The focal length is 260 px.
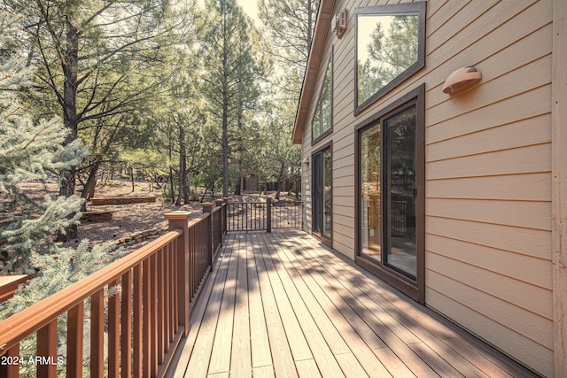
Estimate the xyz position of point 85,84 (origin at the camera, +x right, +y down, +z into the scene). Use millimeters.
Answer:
(-4563, -2409, 5926)

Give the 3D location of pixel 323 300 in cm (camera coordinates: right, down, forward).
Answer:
(40, 110, 254)

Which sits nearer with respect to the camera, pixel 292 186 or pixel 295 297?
pixel 295 297

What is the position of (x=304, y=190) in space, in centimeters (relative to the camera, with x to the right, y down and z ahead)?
(56, 5, 693)

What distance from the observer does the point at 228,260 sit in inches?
158

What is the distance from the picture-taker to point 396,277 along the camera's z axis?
282cm

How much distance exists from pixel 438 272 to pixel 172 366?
2187 mm

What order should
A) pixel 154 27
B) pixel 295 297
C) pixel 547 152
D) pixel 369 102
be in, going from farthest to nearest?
1. pixel 154 27
2. pixel 369 102
3. pixel 295 297
4. pixel 547 152

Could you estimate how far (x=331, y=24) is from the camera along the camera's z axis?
490 cm

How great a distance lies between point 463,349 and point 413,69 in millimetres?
2450

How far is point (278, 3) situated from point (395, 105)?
8637 mm

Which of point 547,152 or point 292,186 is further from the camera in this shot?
point 292,186

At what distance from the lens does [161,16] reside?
17.3ft

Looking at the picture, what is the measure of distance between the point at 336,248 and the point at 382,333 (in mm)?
2659

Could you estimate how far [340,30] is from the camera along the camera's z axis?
14.2 feet

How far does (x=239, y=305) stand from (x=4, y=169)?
2.52m

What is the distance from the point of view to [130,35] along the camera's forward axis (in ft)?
17.5

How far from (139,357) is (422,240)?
2.37 metres

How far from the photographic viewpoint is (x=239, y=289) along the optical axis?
2861 millimetres

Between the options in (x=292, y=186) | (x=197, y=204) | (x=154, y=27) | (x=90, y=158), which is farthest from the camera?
(x=292, y=186)

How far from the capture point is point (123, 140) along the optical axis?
22.2 feet

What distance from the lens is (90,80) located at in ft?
19.6

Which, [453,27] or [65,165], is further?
[65,165]
